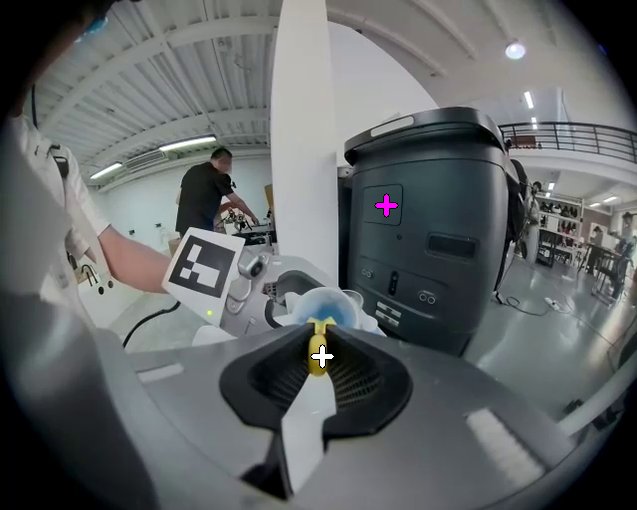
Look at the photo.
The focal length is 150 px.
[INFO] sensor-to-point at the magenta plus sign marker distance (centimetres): 43.4
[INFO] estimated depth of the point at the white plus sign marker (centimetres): 9.3
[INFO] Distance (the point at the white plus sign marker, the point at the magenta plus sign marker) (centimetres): 44.8
